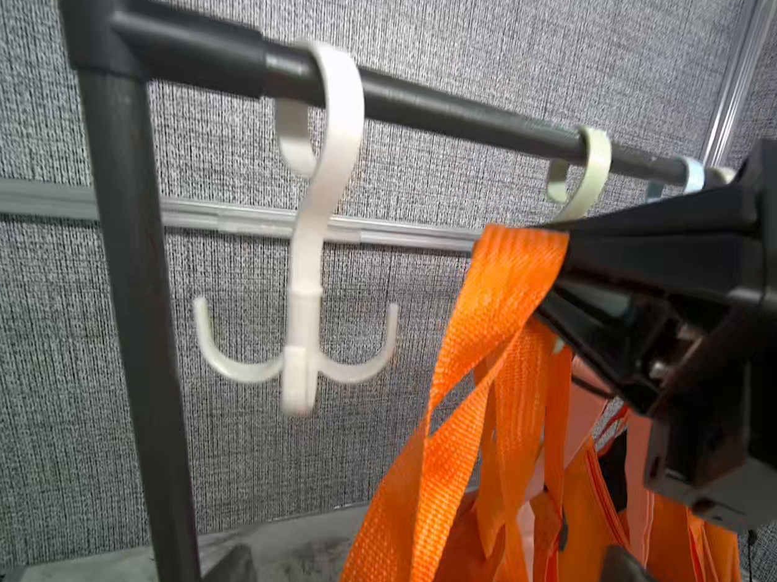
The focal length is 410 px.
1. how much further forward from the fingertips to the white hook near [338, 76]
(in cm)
The white hook near [338, 76]: 7.8 cm.
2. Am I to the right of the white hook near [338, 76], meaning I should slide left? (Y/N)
Y
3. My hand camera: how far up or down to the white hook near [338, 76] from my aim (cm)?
Just 9.5 cm up.
